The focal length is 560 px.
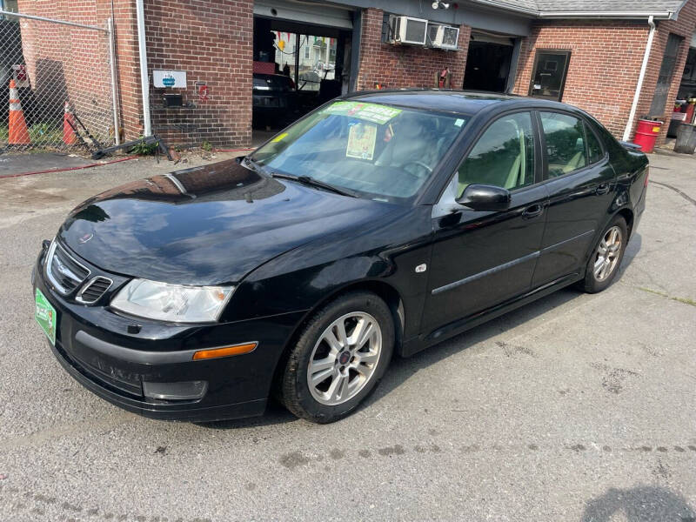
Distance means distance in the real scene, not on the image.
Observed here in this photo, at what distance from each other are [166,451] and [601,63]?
15.7 m

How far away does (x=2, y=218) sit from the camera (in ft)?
19.2

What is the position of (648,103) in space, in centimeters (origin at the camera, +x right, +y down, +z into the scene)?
(800, -420, 1503)

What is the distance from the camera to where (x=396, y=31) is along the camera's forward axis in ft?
38.9

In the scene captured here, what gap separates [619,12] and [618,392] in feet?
45.1

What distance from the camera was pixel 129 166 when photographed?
27.6 ft

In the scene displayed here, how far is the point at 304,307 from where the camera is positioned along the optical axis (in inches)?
103

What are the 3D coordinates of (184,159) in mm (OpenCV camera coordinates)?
(-2636, -1629, 9078)

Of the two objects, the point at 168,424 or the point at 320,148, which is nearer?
the point at 168,424

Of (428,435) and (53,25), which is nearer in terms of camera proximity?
(428,435)

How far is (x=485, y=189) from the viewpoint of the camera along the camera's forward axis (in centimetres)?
318

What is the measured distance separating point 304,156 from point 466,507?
2.38 metres

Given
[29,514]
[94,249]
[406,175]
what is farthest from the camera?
[406,175]

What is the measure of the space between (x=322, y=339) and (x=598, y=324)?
2.69m

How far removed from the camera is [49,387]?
310 centimetres

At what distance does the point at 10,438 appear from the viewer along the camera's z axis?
270cm

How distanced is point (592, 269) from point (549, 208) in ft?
4.06

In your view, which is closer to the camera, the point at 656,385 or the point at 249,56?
the point at 656,385

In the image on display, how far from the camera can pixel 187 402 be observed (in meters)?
2.50

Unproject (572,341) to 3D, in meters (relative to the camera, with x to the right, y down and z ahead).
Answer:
(1.65, 0.59, 4.15)

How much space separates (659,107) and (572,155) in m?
14.1

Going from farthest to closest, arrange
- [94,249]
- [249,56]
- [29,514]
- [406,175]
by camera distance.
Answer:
[249,56] → [406,175] → [94,249] → [29,514]

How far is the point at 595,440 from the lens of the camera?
3031 millimetres
